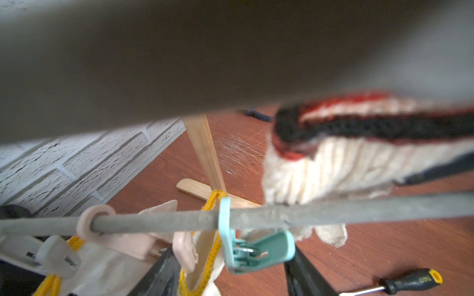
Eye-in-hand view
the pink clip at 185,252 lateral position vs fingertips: 1.0 in to the left.
